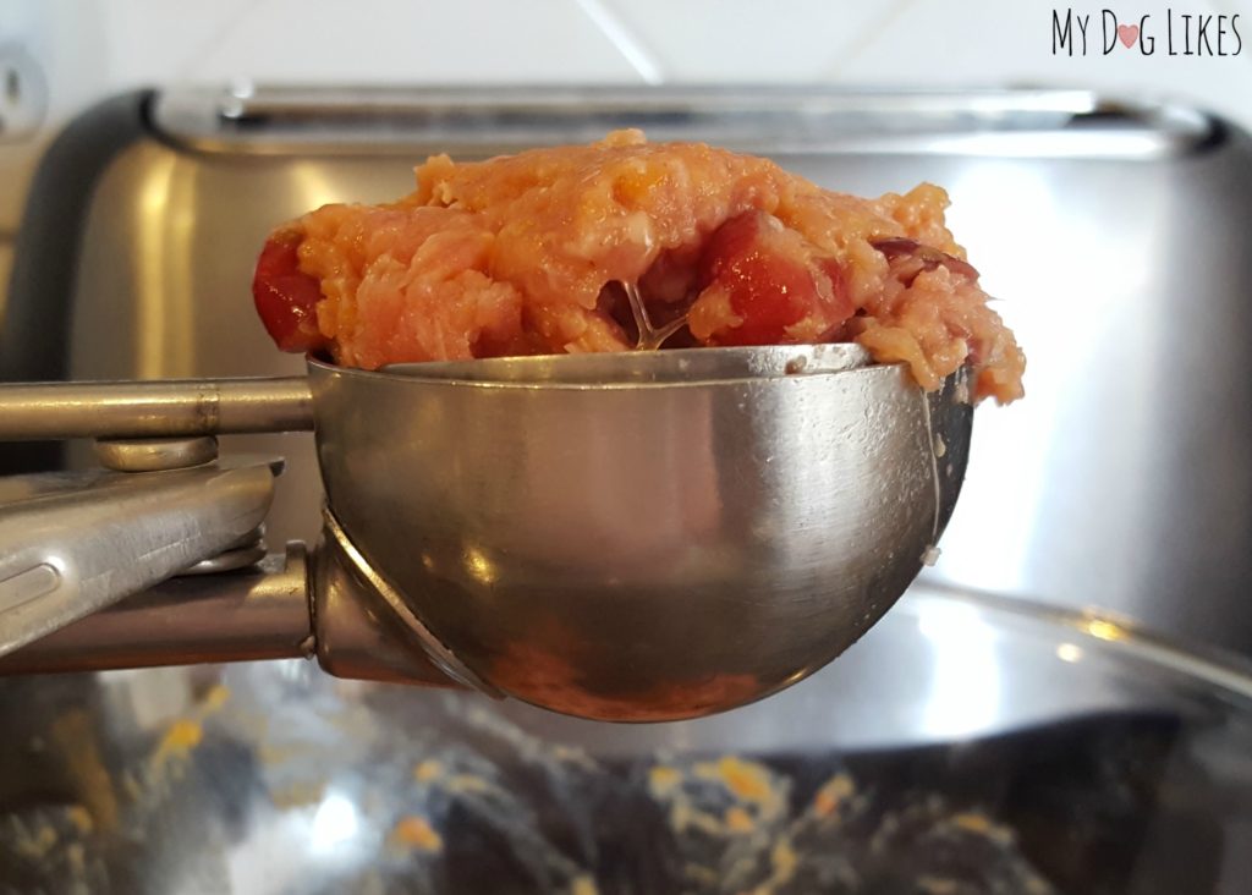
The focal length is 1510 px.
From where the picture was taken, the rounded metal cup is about 0.12 m away.
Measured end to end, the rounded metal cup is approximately 0.05 m.
